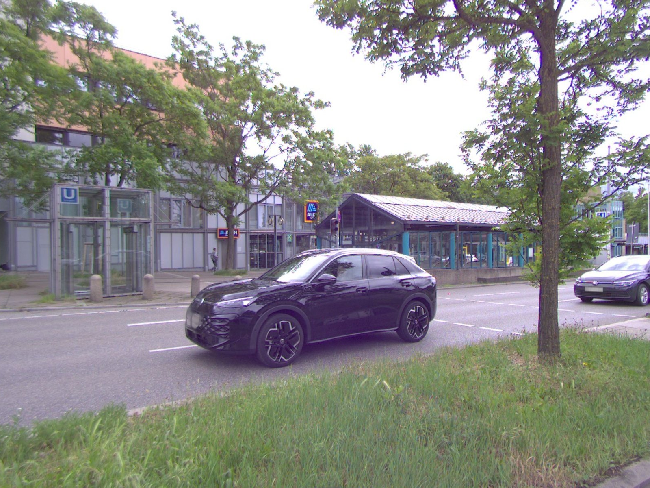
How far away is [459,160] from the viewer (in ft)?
16.2

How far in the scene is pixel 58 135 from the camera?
97.8 ft

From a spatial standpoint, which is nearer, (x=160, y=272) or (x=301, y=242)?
(x=160, y=272)

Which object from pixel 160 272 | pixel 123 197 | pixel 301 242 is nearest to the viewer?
pixel 123 197

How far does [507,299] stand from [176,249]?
75.2 ft

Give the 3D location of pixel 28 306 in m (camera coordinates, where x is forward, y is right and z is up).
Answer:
(11.16, -8.21, -1.66)

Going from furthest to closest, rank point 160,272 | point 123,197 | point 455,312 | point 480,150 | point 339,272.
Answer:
point 160,272 → point 123,197 → point 455,312 → point 339,272 → point 480,150

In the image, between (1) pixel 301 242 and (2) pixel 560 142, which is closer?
(2) pixel 560 142

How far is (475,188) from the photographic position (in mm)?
4725

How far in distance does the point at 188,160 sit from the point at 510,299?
78.3 feet

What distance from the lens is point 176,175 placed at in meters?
28.4

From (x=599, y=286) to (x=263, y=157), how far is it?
58.6ft

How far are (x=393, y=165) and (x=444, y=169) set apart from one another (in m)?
38.4

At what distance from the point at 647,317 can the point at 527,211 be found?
6.04 meters

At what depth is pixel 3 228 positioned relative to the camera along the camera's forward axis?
2489 cm

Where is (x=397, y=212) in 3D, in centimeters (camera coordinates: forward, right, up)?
(1930, 350, 147)

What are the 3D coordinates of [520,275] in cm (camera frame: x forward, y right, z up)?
(454, 223, -35)

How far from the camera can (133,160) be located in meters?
15.3

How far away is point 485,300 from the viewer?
12.2 meters

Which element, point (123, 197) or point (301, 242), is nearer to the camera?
point (123, 197)

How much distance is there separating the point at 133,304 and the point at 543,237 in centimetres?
1132

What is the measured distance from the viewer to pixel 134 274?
1440cm

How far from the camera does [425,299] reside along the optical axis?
7.03 m
